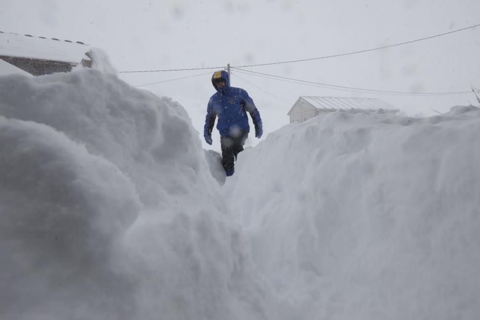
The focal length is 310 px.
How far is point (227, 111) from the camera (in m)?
4.84
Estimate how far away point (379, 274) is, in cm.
225.3
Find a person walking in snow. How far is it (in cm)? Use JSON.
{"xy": [230, 119], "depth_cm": 484.6}
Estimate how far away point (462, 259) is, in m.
2.03
